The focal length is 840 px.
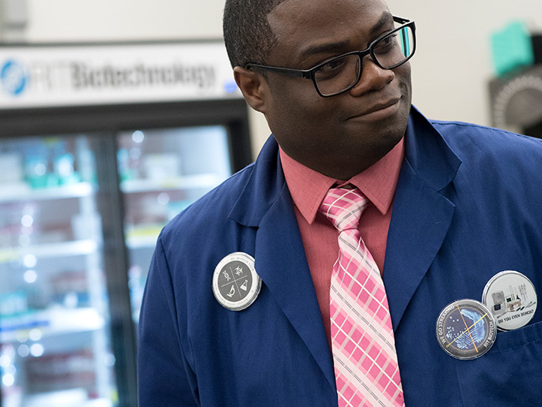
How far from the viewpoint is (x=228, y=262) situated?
1.20 metres

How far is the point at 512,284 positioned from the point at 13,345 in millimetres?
3718

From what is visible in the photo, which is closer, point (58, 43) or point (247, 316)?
point (247, 316)

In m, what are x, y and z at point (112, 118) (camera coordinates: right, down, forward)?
(-0.74, -0.40, 3.91)

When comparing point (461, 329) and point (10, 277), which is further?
point (10, 277)

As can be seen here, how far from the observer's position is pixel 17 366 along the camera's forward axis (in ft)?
14.3

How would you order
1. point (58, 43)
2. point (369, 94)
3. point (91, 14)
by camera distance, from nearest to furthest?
point (369, 94) < point (58, 43) < point (91, 14)

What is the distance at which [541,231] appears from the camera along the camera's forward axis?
3.64 feet

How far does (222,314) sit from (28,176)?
330 centimetres

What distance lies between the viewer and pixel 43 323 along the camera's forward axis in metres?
4.22

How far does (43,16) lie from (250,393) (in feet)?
13.7

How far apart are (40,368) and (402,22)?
374cm

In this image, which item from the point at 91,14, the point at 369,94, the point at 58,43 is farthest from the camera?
the point at 91,14

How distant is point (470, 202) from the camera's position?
3.75 ft

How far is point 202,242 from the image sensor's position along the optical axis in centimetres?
123

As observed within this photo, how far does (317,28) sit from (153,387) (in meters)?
0.60

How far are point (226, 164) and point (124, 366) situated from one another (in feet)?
3.91

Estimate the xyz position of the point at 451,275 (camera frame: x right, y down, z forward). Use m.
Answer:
(0.23, 0.09, 1.10)

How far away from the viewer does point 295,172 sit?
4.02 ft

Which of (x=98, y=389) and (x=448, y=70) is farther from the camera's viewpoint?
(x=448, y=70)

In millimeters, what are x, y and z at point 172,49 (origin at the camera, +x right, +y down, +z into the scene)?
(-486, -757, 4086)

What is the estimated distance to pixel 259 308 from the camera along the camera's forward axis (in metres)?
1.16

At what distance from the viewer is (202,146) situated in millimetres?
4737
